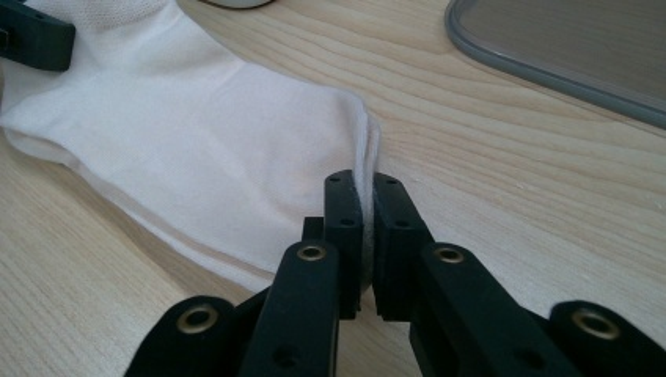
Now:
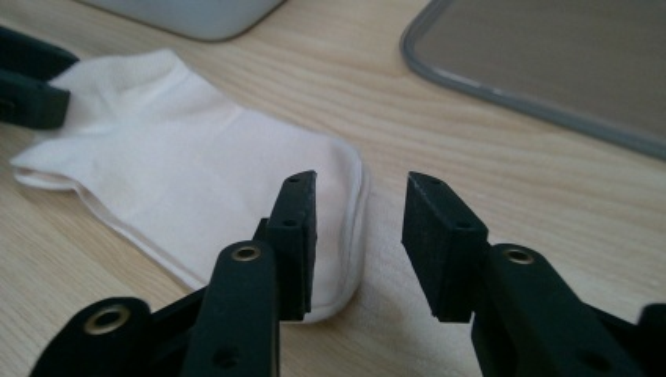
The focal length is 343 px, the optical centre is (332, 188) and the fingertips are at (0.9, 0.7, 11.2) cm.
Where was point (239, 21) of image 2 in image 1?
out of view
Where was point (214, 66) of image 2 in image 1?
[241, 36]
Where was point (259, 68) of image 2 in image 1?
[290, 39]
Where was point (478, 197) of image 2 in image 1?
[529, 189]
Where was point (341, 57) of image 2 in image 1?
[379, 30]
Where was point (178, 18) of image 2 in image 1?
out of view
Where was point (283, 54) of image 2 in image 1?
[315, 24]
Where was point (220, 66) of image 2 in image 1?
[247, 36]
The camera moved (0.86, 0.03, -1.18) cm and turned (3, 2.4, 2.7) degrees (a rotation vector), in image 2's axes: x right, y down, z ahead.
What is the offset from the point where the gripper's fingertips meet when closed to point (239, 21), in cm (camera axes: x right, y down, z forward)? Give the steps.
In image 1: out of view, so can't triangulate
Depth by eye ≈ 22.0 cm
Right of the camera = (x - centre x) * depth / focal length = (239 - 332) * 22.0 / 343 = -6.0 cm
Down from the camera = (y - centre y) * depth / focal length = (21 - 188) * 22.0 / 343 = -10.7 cm
Offset = (right, down, depth) - fingertips = (-6.0, -10.7, 22.0) - (0.9, 0.7, 11.2) = (-6.9, -11.4, 10.8) cm
If I closed now, would that point be between the fingertips? no
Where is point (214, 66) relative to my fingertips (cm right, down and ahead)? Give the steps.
In image 1: (241, 36)
Lens distortion: small
Without the rotation = (241, 36) rotated by (-3, -2.4, -2.7) degrees = (221, 60)
Shift in x = 221 - 214 = 7 px, too small to triangulate
Depth by eye ≈ 21.2 cm
Right of the camera = (x - centre x) * depth / focal length = (214 - 332) * 21.2 / 343 = -7.3 cm
Down from the camera = (y - centre y) * depth / focal length = (66 - 188) * 21.2 / 343 = -7.5 cm
Offset = (right, down, depth) - fingertips = (-7.3, -7.5, 21.2) - (0.9, 0.7, 11.2) = (-8.2, -8.2, 10.0) cm
If I closed now, would that point be between the fingertips? no
